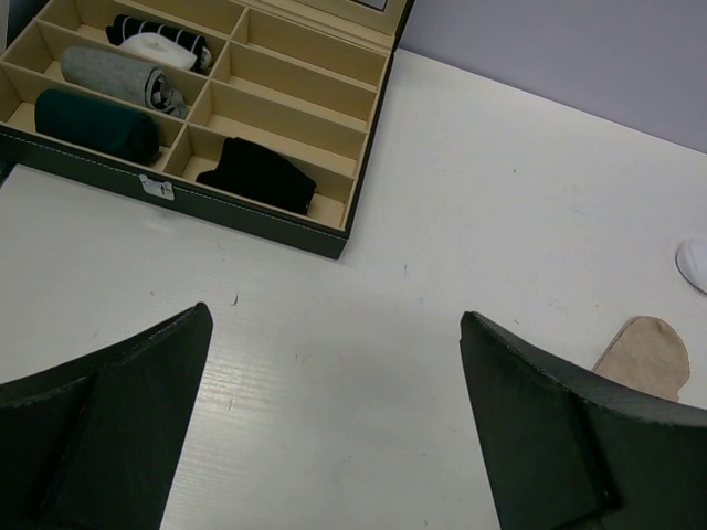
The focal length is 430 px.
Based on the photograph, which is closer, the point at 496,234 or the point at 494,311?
the point at 494,311

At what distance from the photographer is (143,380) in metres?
0.10

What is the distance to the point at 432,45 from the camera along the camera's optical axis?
0.56m

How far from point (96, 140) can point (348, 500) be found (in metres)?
0.36

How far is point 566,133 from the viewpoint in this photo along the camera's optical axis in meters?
0.57

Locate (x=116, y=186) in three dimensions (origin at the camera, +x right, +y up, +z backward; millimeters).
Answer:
(-209, 73, -381)

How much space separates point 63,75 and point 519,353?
1.492 ft

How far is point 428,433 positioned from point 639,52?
51.5 cm

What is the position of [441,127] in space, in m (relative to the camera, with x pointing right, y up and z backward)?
(0.109, 0.170, -0.523)

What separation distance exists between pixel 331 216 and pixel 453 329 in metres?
0.16

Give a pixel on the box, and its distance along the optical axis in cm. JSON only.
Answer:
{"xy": [221, 210], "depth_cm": 37.9}

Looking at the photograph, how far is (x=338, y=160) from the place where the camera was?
1.515 feet

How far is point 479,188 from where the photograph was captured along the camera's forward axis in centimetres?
49.9

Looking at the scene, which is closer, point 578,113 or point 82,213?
point 82,213

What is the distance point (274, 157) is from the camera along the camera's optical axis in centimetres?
38.8

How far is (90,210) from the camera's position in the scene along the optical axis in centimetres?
38.4

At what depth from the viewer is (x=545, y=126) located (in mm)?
568

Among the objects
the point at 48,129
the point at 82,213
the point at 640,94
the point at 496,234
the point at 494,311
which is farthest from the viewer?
the point at 640,94
